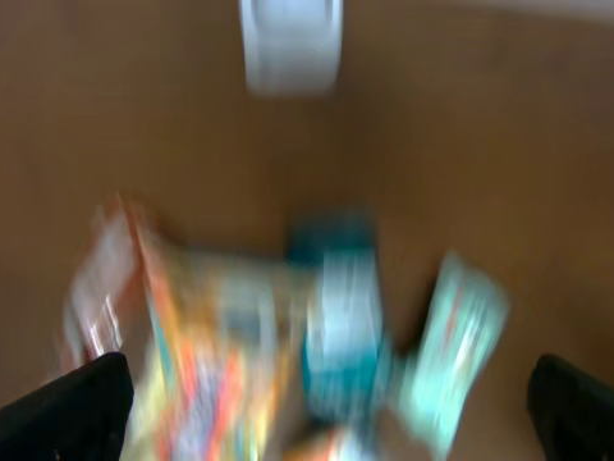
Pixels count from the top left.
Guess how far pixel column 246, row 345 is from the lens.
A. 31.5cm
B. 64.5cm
A.
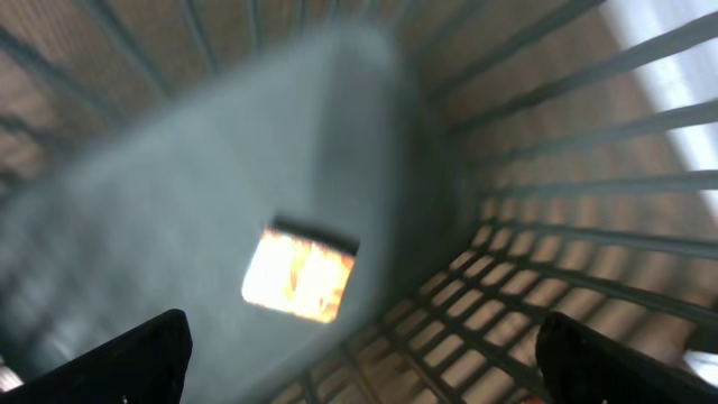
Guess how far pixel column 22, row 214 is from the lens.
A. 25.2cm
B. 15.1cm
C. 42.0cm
A.
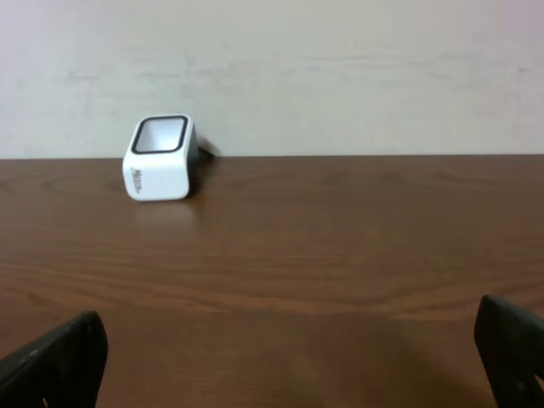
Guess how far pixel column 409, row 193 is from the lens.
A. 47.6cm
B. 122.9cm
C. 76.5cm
A.
